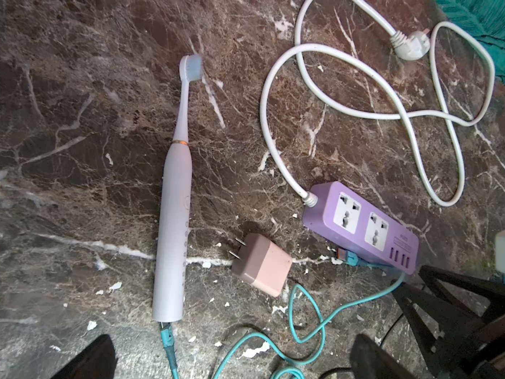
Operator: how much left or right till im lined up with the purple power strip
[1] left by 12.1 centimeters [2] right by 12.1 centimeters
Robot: [2] right by 12.1 centimeters
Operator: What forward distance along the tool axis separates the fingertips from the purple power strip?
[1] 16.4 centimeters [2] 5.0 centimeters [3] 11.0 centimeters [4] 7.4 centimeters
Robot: [1] 16.4 centimeters
